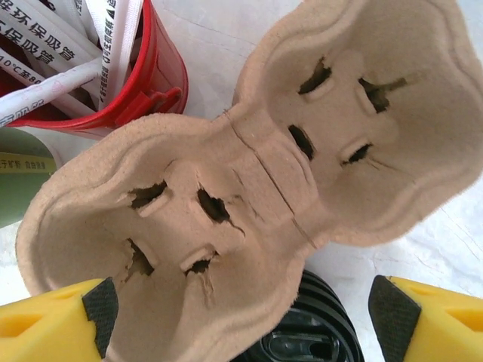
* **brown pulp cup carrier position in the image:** x=249, y=173
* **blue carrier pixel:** Not in frame
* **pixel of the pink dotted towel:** No pink dotted towel in view
